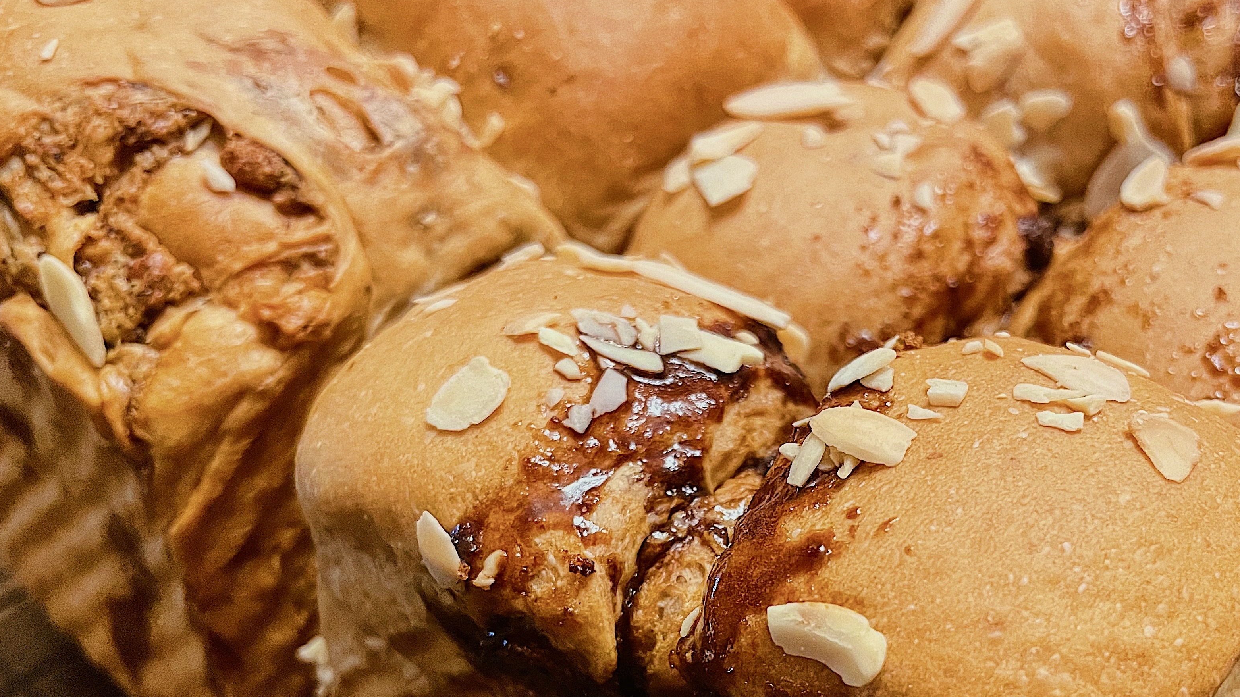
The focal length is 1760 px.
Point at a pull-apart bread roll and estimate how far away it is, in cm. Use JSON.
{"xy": [849, 216], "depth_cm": 22.9}
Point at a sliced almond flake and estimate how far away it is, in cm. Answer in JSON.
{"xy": [787, 101], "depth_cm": 24.6}
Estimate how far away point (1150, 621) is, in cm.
17.1
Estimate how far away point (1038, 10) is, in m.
0.254
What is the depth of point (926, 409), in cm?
18.8
